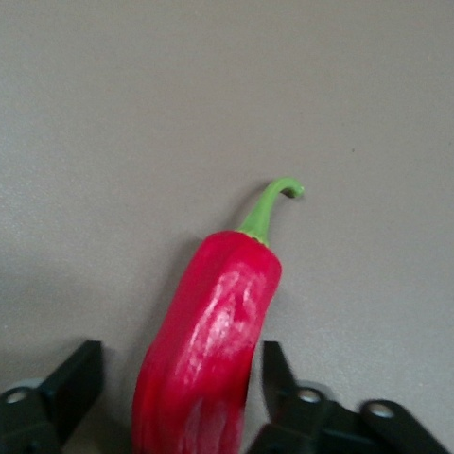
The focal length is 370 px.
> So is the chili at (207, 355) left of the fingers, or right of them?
Right.
